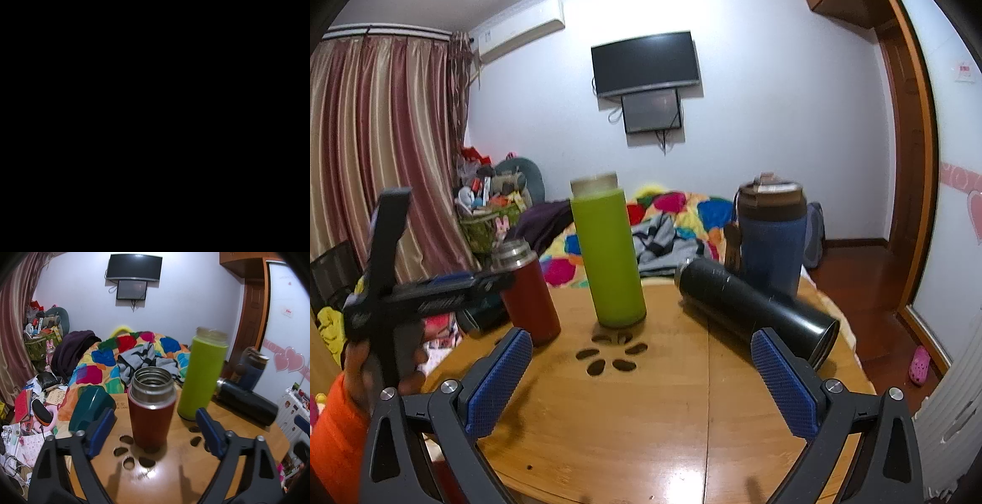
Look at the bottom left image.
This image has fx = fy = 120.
The estimated distance from the wooden table at pixel 174,471 to the red cup at pixel 152,407 is 0.121 metres.
Measured point to point, the bright patchwork quilt at pixel 108,361 and the spot at 176,276 are 1.670 metres apart.
As far as I can tell, the spot at 176,276 is 1.291 metres from the camera.
The depth of the bright patchwork quilt at pixel 108,361 is 0.687 metres.
The image puts the wooden table at pixel 174,471 at a depth of 0.141 metres.
The camera depth at the spot at 98,323 is 1.477 metres.
